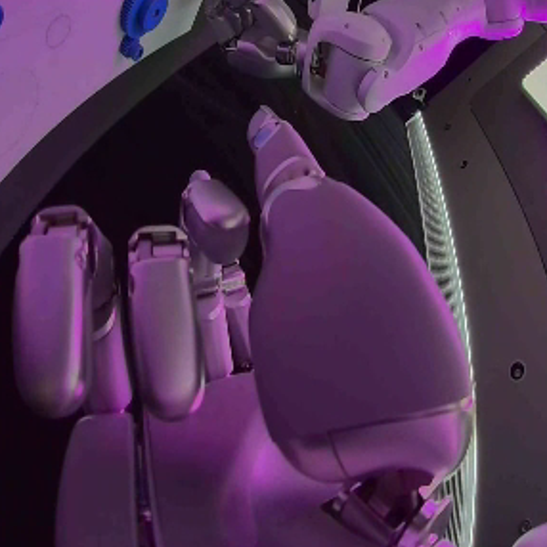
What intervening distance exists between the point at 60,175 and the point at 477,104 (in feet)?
9.481

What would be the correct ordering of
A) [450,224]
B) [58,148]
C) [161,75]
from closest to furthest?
[58,148]
[161,75]
[450,224]

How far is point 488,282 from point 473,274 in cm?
11.3

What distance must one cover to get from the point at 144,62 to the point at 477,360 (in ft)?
5.513

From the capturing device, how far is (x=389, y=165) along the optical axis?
5.645 ft

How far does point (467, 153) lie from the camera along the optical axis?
1.679 metres

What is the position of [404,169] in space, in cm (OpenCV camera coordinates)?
(112.2, -67.9, 194.5)

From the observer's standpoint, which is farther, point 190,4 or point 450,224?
point 450,224

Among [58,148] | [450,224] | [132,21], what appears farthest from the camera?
[450,224]

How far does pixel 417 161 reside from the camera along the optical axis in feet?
6.960

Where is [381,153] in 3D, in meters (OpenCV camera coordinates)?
(0.791, -0.675, 1.684)

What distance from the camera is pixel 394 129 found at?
2.116 m

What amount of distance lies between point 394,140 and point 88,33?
7.763 feet

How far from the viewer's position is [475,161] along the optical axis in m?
1.597

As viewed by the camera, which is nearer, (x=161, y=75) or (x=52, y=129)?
(x=52, y=129)

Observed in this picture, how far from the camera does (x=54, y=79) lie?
140mm

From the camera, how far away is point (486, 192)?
1.437 metres

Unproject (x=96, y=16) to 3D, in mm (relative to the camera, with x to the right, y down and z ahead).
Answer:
(-149, -162, 136)

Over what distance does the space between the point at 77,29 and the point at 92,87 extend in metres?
0.079

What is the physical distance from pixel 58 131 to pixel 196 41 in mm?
319

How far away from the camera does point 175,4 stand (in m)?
0.231

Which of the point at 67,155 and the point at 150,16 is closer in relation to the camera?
the point at 150,16

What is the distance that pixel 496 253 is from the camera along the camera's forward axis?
4.108ft
